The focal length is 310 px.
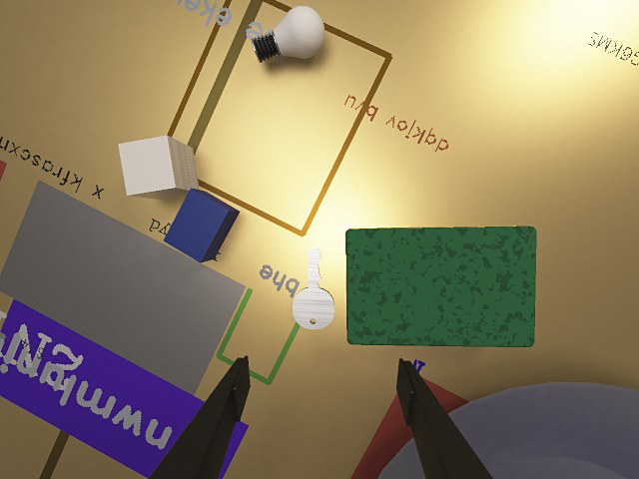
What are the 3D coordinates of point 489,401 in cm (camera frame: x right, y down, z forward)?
(9.9, 9.5, 18.1)

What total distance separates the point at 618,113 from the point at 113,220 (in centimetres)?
32.6

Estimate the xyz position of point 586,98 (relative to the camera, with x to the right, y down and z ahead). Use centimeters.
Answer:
(15.9, -8.4, 18.5)

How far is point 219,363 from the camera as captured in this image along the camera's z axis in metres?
0.213

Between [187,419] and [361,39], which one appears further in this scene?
[187,419]

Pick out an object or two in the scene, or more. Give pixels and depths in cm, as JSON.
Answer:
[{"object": "sponge", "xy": [441, 285], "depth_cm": 16.9}, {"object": "bulb", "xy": [293, 36], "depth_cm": 17.5}, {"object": "block", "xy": [201, 226], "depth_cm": 18.8}, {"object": "key", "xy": [314, 298], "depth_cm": 20.2}]

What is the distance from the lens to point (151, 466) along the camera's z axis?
0.221 metres

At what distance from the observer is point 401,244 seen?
17.0 centimetres

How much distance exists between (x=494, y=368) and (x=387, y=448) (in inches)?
3.45

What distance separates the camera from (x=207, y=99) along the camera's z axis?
0.669 feet

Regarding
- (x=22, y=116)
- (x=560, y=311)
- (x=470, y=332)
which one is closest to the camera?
(x=470, y=332)

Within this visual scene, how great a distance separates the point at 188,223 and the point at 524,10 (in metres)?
0.239

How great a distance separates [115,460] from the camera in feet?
0.733

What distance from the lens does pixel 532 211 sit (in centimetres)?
19.1

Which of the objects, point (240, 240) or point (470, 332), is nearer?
point (470, 332)

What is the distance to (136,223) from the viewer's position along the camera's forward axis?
0.697 feet

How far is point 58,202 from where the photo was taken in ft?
0.710

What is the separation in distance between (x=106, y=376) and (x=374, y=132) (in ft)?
0.821
